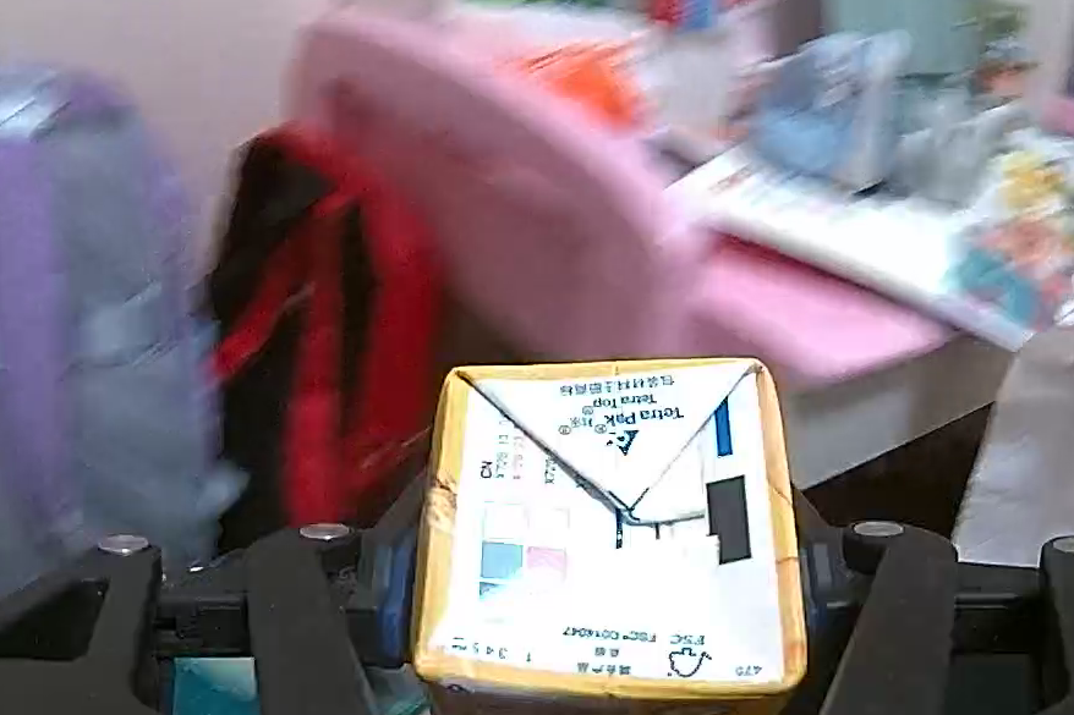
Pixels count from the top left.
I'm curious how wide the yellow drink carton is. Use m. 0.044 meters
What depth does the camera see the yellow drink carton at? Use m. 0.104 meters
